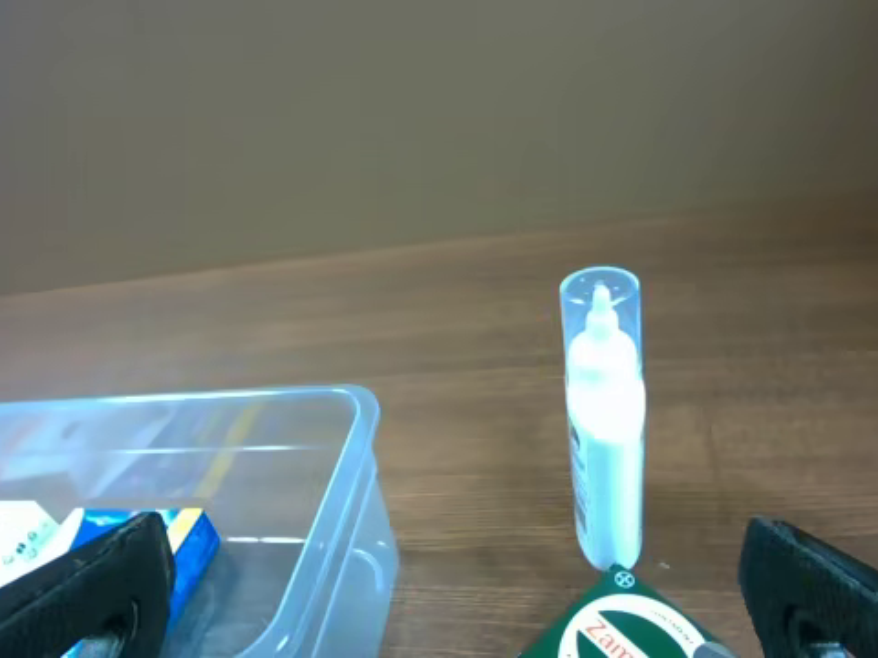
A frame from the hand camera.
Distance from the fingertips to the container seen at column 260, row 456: 22.6 cm.
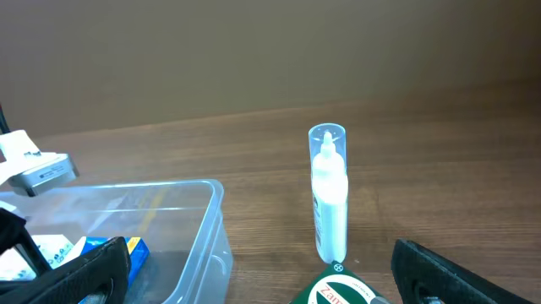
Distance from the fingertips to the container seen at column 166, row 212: 23.1 cm.
